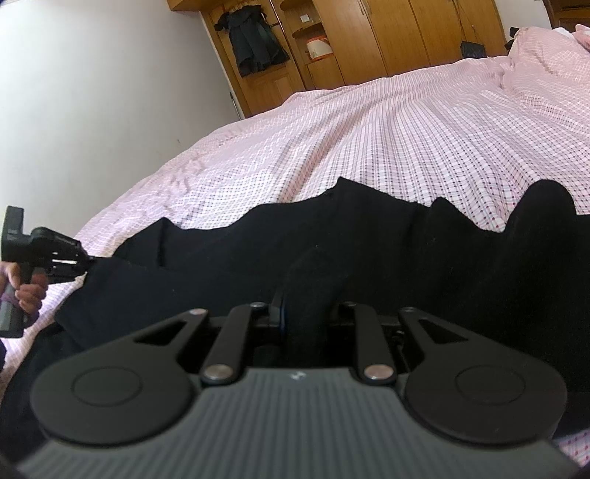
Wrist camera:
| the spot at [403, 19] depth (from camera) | 1.75 metres |
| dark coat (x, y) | [254, 41] |
